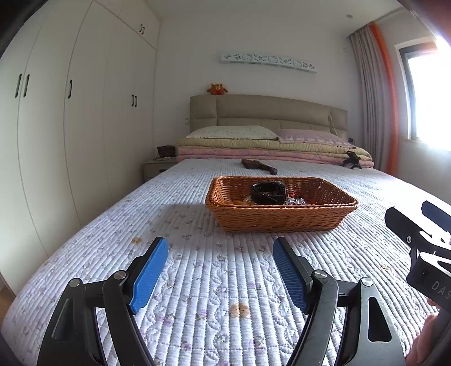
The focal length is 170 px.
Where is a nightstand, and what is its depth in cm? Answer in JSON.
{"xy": [152, 168], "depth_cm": 170.9}
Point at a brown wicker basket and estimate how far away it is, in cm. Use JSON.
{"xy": [292, 220], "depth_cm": 27.3}
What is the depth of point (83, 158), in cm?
87.7
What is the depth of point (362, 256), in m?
0.20
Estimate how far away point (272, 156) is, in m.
1.20
